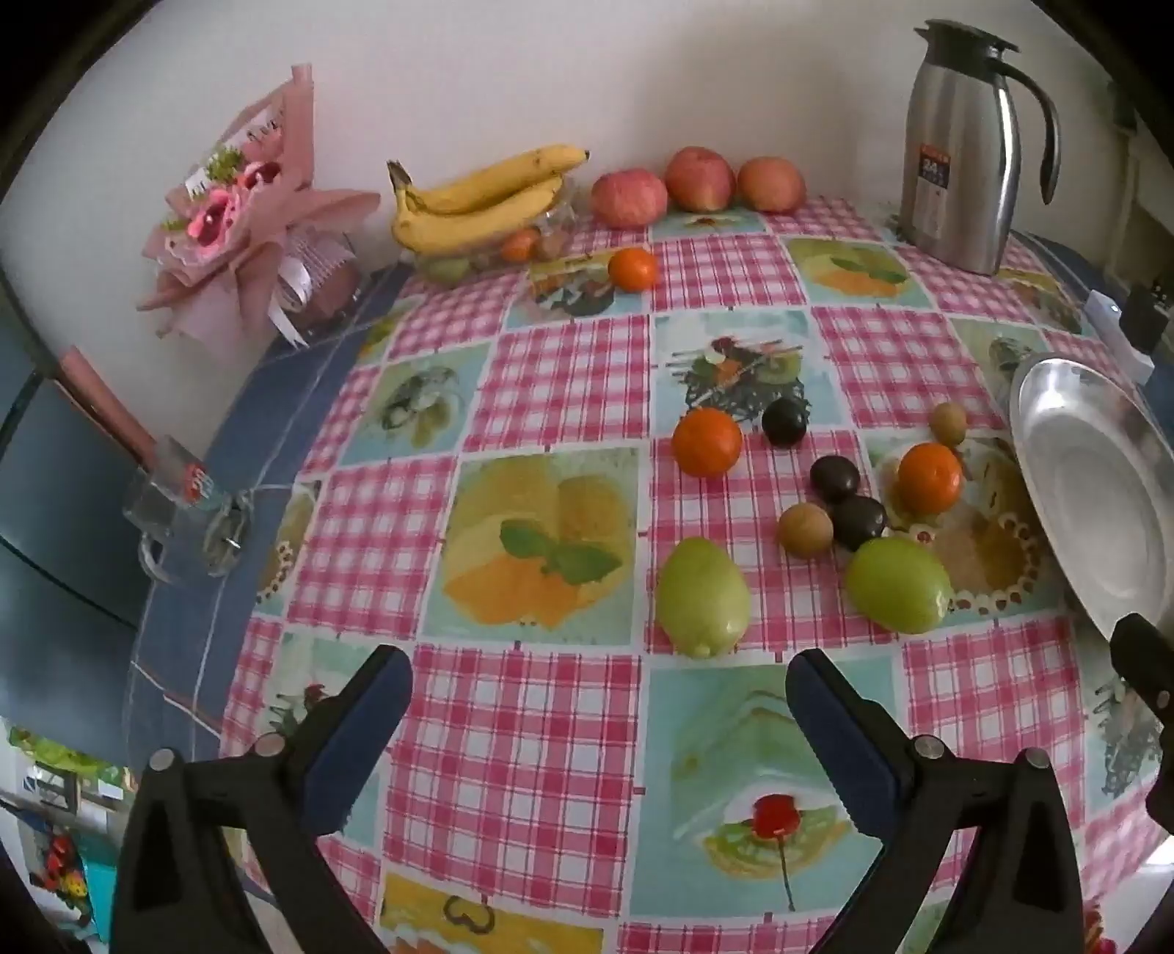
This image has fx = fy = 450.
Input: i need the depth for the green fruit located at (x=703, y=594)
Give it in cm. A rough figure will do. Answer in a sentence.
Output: The estimated depth of the green fruit located at (x=703, y=594) from the camera is 17 cm.
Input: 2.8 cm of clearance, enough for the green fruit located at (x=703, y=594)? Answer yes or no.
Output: no
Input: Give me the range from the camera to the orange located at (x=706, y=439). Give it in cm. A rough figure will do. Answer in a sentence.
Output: The orange located at (x=706, y=439) appears at a camera distance of 22 cm.
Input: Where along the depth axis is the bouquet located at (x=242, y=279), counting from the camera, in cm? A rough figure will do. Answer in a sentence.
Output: From the lens, the bouquet located at (x=242, y=279) is about 32 cm away.
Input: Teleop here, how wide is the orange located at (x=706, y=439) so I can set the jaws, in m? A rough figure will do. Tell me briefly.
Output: In reality, the orange located at (x=706, y=439) is 0.04 m wide.
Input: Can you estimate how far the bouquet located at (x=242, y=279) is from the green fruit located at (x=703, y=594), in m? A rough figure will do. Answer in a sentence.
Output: As the crow flies, the green fruit located at (x=703, y=594) to the bouquet located at (x=242, y=279) is 0.52 m.
